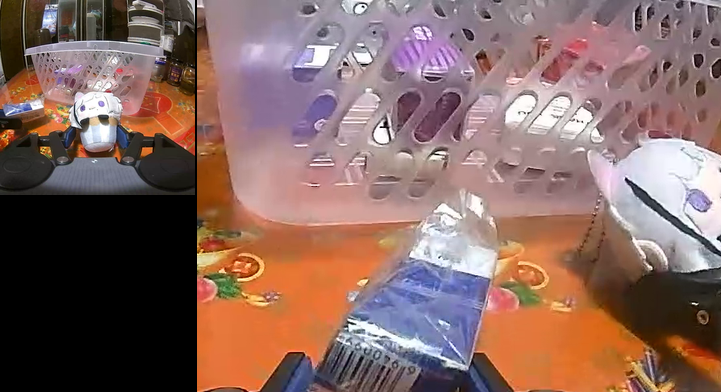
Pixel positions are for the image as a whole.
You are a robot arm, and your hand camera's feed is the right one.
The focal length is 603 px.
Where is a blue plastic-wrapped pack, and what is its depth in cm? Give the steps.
Position in the image: (414, 319)
Edges: (367, 286), (475, 347)
Size in the image = √((475 - 367)² + (347 - 286)²) = 124 px
Real size ≈ 3.1 cm
Depth = focal length · real size / size in the image = 603 · 3.1 / 124 = 15.1 cm
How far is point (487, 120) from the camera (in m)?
0.241
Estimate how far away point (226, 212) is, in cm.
27.0
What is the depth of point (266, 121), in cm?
22.5
